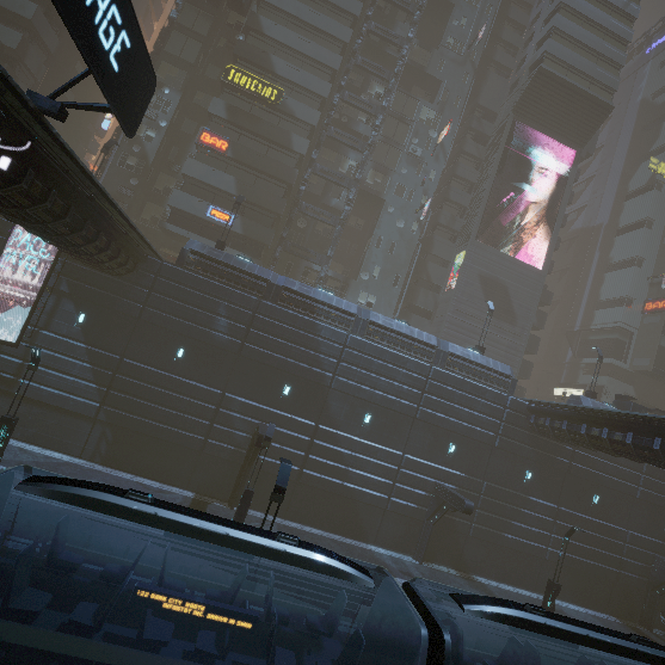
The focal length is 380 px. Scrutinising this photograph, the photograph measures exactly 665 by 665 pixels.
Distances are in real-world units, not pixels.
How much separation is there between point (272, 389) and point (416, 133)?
3234 cm

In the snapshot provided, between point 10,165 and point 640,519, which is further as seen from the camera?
point 640,519

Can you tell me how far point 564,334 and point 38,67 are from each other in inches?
2889

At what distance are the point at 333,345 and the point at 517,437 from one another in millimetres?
14219

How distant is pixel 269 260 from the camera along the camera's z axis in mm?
36260

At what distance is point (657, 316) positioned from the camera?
51.3m

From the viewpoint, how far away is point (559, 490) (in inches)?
1055

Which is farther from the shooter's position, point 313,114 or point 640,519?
point 313,114

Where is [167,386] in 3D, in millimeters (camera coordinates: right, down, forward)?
(-9516, 3124, 21763)

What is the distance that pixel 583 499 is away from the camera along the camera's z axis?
27.1 meters

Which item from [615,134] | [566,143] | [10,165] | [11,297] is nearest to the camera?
[10,165]

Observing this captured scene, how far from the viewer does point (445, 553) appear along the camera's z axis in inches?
973

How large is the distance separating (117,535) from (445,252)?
38.0m

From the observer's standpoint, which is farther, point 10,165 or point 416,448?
point 416,448

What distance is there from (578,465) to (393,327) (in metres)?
16.5

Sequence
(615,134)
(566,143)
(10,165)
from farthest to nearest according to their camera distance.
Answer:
(615,134) → (566,143) → (10,165)

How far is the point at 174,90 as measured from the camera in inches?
1345

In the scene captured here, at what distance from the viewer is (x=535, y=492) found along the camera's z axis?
2640 cm

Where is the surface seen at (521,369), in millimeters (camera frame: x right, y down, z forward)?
(20857, 4164, 42730)

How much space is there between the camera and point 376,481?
78.4 feet

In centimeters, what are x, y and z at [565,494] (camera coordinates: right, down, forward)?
(1625, 1139, 2687)

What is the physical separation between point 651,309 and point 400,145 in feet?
135

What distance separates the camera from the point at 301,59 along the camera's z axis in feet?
117
